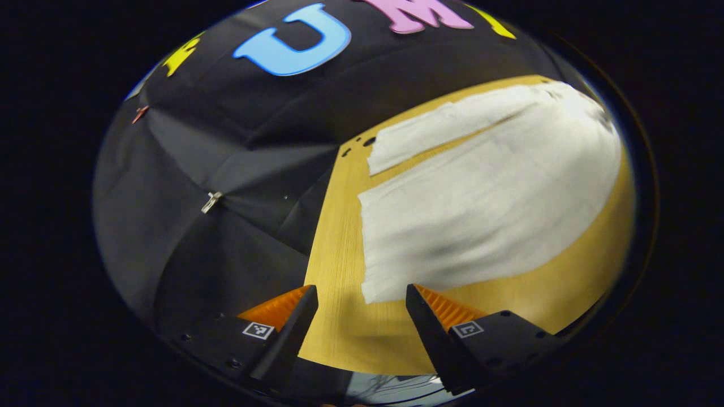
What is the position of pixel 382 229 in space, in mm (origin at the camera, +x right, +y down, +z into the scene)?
(29, 35, 243)

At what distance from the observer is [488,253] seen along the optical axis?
0.451 feet

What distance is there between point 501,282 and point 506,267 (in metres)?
0.02

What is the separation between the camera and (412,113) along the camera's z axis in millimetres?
479

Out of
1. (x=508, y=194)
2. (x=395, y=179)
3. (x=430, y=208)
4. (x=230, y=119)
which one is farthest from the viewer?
(x=230, y=119)

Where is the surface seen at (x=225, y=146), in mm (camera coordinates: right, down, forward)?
(-469, -238, 464)

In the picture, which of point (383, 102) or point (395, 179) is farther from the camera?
point (383, 102)

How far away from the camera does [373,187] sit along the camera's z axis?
1.089 feet

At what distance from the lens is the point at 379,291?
17.9cm

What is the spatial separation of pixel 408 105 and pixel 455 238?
531mm

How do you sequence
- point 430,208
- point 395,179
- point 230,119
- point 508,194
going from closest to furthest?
point 508,194, point 430,208, point 395,179, point 230,119

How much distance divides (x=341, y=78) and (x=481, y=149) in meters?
0.43

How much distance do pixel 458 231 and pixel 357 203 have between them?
0.19 metres

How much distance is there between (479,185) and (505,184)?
3.6 centimetres

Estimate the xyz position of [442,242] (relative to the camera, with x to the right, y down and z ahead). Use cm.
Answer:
(8.6, 4.3, 17.6)

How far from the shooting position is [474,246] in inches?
5.94

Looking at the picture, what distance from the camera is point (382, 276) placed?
0.19 m

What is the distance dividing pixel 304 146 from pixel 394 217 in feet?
1.63

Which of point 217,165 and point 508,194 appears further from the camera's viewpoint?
point 217,165

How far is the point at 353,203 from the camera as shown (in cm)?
33.4

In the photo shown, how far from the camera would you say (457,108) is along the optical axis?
344 millimetres

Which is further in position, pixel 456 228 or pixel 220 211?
pixel 220 211

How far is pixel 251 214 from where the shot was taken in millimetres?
540
